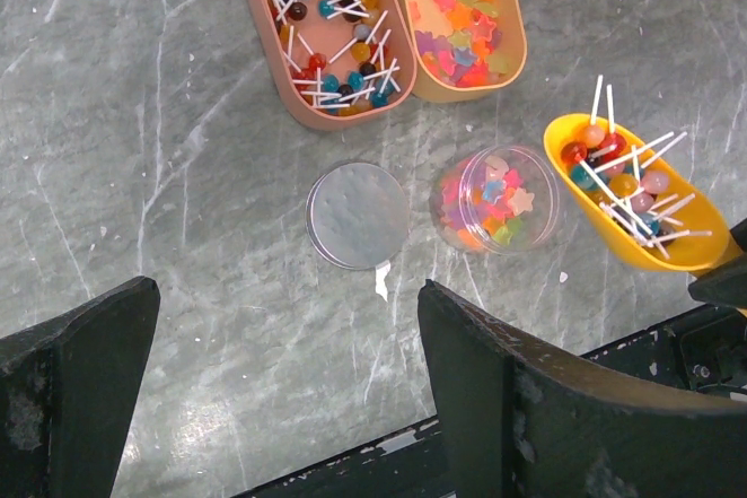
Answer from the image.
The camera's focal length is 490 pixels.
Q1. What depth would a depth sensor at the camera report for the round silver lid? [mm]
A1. 375 mm.

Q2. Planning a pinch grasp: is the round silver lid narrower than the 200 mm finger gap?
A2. Yes.

